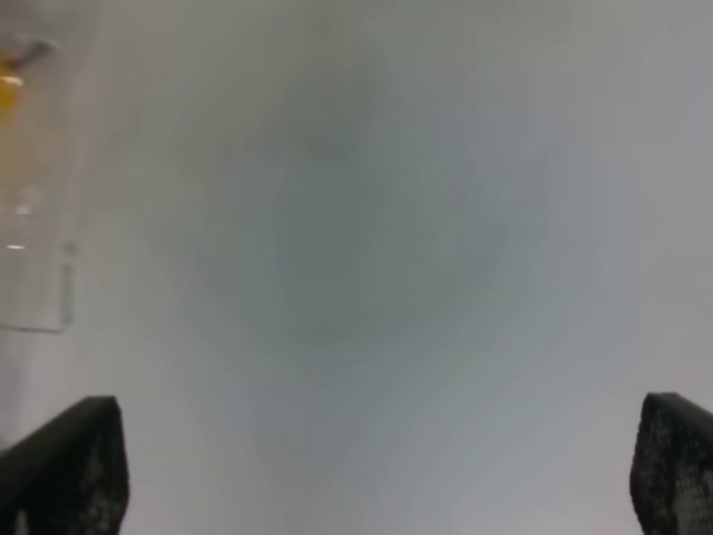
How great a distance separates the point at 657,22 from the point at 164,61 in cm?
24.7

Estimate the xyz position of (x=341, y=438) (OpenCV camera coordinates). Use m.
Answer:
(-0.006, 0.081, 0.325)

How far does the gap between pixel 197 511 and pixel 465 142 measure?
0.222 m

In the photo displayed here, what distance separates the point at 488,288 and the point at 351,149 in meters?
0.097

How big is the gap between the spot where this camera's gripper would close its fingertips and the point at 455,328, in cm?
21.3

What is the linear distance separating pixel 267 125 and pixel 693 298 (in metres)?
0.224

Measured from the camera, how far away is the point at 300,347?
32.9 cm

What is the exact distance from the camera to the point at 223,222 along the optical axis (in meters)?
0.335

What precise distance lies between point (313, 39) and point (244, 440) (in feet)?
0.664

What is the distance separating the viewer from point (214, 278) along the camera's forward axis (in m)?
0.334

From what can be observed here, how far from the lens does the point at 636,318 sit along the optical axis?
32.5 cm

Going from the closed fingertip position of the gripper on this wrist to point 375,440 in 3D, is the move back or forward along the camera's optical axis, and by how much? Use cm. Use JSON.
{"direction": "forward", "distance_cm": 20.4}

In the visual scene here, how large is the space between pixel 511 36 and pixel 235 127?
14.6 centimetres

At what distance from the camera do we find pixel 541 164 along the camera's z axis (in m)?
0.333

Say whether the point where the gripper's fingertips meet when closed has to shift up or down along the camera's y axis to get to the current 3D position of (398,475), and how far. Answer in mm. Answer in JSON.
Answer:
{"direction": "down", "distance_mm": 67}

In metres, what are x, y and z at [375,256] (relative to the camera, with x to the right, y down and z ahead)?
(0.011, -0.007, 0.332)

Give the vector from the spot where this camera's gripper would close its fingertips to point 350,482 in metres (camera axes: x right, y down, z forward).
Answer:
(-0.006, 0.070, 0.203)

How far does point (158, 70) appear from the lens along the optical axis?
1.122 feet

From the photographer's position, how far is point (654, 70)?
33.5 cm

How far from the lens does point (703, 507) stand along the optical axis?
99 mm

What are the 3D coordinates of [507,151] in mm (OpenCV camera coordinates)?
(76, -60, 334)

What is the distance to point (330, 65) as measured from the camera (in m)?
0.340
